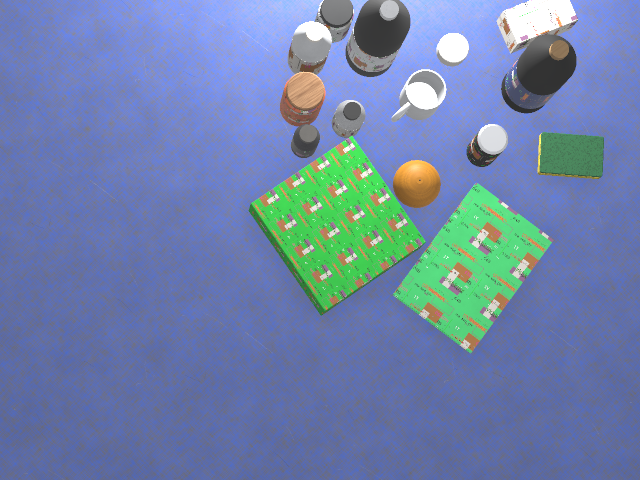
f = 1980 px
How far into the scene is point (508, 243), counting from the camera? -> 11 ft
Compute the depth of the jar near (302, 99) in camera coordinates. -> 11 ft
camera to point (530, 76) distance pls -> 11 ft
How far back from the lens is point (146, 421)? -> 11 ft
